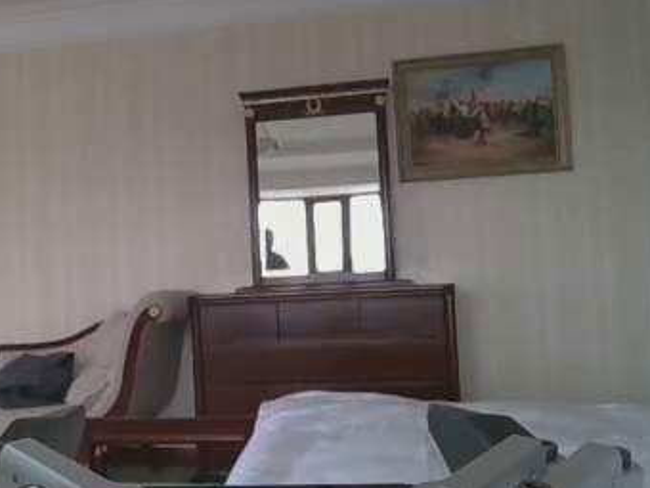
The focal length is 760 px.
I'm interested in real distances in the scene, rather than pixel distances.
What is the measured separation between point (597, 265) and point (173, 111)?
2.222m

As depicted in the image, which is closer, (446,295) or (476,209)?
(446,295)

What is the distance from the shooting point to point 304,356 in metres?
3.333

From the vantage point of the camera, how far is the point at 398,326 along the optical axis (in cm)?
332.0

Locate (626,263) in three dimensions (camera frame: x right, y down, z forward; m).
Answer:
(1.389, 0.090, 3.744)

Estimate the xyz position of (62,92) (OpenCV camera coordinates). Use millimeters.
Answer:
(-1431, -826, 3954)

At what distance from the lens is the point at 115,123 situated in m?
3.927

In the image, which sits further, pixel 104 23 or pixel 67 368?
pixel 104 23

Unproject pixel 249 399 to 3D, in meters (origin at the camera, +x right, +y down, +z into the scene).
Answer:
(-0.340, 0.689, 3.335)

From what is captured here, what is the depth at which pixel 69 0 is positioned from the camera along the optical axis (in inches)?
154.04

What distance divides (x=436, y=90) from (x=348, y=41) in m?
0.508

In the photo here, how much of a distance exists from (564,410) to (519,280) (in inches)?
85.13

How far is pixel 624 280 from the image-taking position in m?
3.739

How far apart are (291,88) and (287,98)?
0.051 m

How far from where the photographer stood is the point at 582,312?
374.6 cm

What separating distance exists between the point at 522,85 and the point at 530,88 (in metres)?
0.040

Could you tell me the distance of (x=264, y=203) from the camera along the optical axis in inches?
150.27

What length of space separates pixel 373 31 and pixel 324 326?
60.86 inches

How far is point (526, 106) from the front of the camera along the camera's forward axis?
379.9 cm

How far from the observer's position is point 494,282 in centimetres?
377.7
